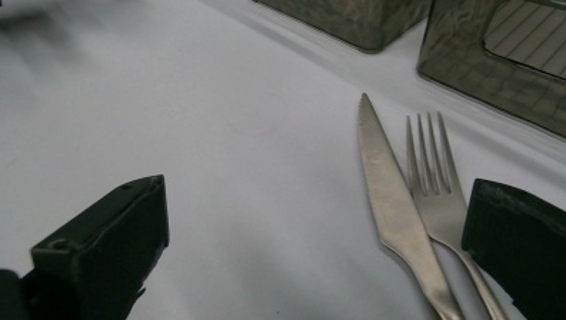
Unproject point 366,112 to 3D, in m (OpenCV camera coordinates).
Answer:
(0.049, -0.028, 0.184)

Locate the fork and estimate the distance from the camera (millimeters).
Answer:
(432,179), 155 millimeters

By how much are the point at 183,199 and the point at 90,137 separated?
91mm

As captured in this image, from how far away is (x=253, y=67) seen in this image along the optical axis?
230mm

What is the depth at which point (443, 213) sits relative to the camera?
0.470ft

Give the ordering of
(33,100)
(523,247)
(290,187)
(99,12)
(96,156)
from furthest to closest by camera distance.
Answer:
(99,12)
(33,100)
(96,156)
(290,187)
(523,247)

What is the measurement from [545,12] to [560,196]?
16.8 centimetres

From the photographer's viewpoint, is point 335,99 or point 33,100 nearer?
point 335,99

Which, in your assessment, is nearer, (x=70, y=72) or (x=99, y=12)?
(x=70, y=72)

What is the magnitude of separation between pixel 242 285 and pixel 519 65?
0.569 ft

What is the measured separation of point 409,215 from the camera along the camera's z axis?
14.3 cm

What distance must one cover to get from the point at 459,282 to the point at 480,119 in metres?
0.097

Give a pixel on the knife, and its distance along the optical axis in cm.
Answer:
(396, 206), 14.7 cm

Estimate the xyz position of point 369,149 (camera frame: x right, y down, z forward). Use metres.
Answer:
(0.047, -0.006, 0.168)

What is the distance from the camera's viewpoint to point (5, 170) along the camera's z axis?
197 millimetres

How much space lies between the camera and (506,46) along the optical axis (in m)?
0.212

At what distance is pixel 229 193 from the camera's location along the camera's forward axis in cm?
16.6

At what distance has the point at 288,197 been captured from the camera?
0.160 m

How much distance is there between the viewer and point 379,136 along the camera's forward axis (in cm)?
17.2
